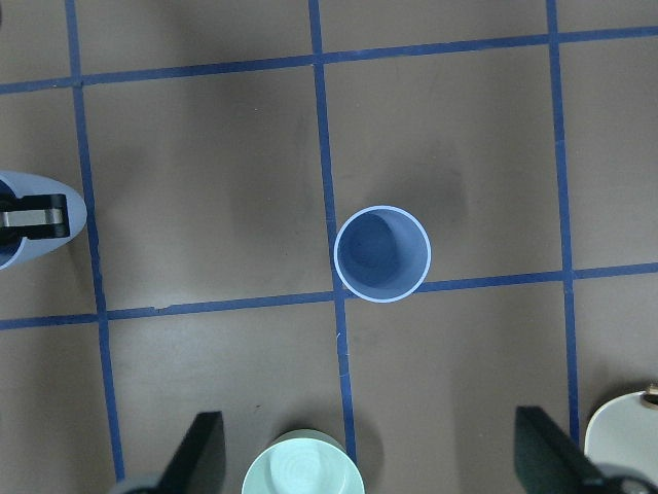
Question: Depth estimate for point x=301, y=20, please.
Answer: 47.1 centimeters

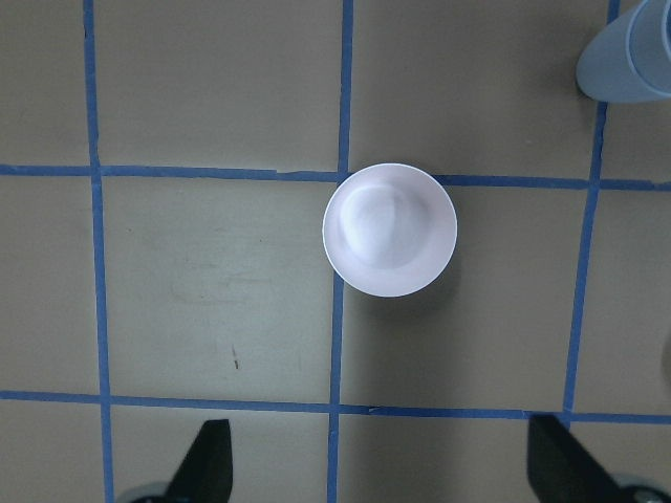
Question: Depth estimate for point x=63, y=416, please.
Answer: 51.2 centimeters

